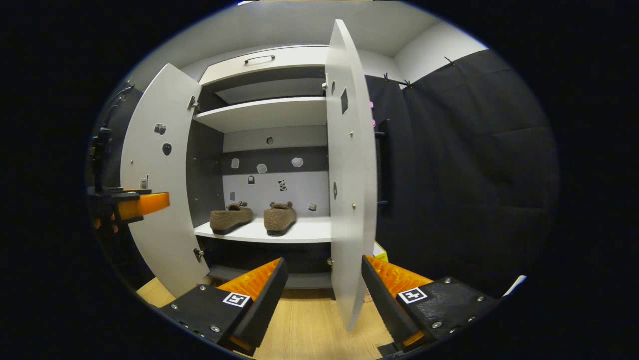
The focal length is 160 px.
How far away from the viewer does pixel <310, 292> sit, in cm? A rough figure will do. 52 centimetres
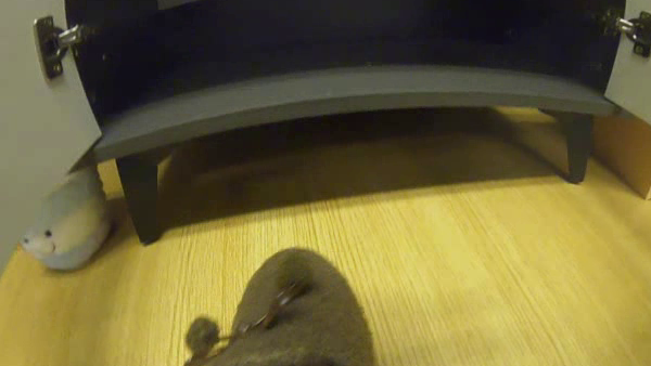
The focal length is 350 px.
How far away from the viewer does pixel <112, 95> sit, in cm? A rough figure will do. 29 centimetres
